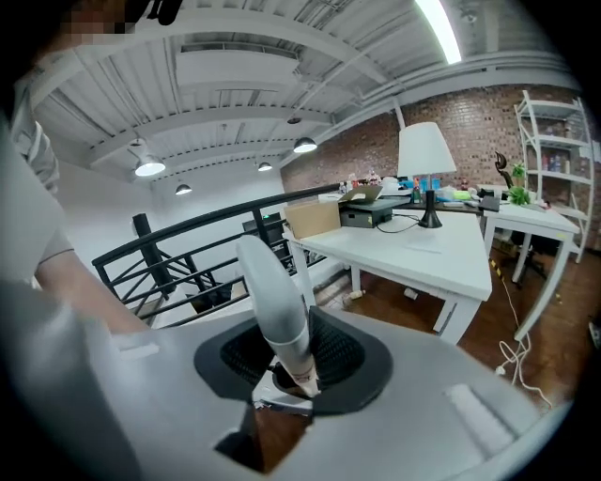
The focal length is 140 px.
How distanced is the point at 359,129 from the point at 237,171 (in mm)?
4854

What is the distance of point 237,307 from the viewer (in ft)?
3.957

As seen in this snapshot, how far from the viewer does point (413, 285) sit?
28.8cm

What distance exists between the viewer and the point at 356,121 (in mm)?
2767

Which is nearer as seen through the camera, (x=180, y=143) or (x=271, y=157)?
(x=180, y=143)

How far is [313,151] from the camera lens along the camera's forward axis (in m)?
4.466

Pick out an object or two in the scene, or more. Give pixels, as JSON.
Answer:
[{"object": "white counter", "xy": [442, 258]}, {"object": "lamp", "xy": [425, 150]}]

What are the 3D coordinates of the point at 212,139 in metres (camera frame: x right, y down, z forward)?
(-2.312, -2.668, 3.112)

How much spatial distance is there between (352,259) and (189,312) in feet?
8.386

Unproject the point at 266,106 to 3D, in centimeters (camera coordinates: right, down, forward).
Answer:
(-65.6, -277.5, 236.6)

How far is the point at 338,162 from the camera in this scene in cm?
380.0

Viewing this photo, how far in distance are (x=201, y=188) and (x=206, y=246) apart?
5.346 metres

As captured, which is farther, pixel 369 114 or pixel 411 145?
pixel 369 114

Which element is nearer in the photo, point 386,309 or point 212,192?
point 386,309

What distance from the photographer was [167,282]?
63.04 inches

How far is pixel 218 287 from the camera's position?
3.534 feet

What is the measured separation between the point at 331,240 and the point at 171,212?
250.31 inches

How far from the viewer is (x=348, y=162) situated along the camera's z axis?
3528mm
